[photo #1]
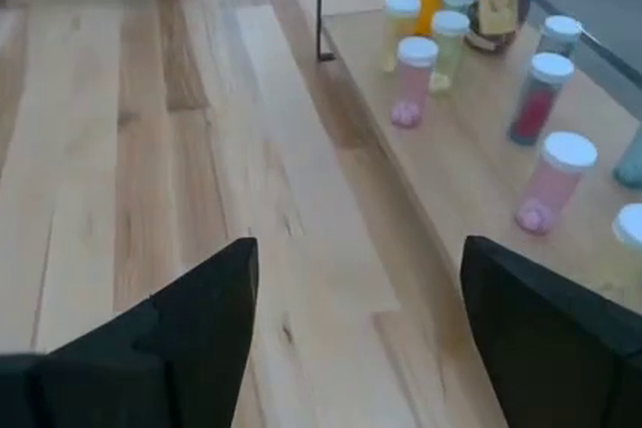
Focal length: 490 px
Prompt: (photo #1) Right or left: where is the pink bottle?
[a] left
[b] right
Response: b

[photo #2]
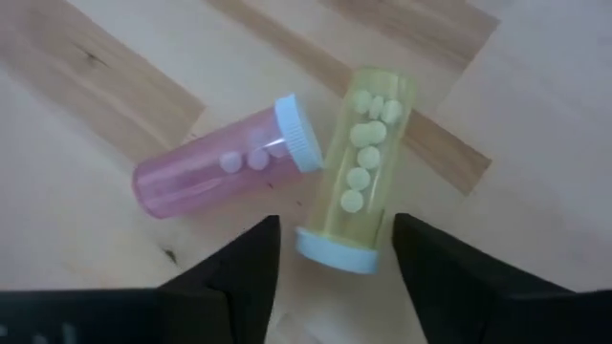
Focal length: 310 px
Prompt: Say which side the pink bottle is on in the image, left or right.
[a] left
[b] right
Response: a

